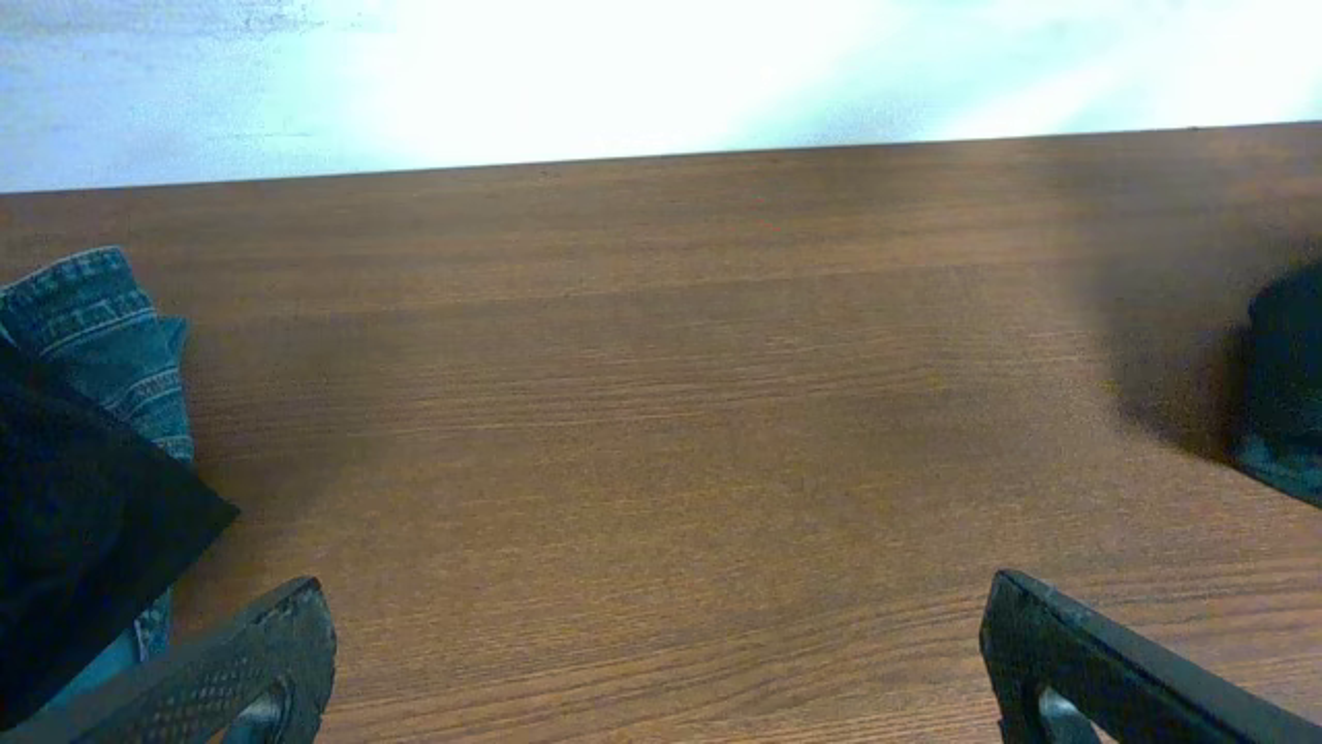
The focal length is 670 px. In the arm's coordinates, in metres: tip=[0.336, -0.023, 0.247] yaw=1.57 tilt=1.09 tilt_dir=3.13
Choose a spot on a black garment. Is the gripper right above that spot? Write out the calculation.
Black garment: at (112, 517)
Spot straight below the gripper: below the picture
Error right in the picture ~ -0.216 m
Error up in the picture ~ 0.080 m
Picture right, in the arm's axes = (cos(yaw), sin(yaw)) = (cos(1.57), sin(1.57)) = (0.001, 1.000)
Picture up, in the arm's axes = (-sin(yaw), cos(yaw)) = (-1.000, 0.001)
Move = error right * picture right + error up * picture up = -0.216 * (0.001, 1.000) + 0.080 * (-1.000, 0.001) = (-0.080, -0.216) m
New position = tip + move = (0.336, -0.023) + (-0.080, -0.216) = (0.256, -0.239) m
Distance to move = sqrt((-0.080)**2 + (-0.216)**2) = 0.230 m
Lined up (within 0.02 m)? 0.230 >= 0.02, so no
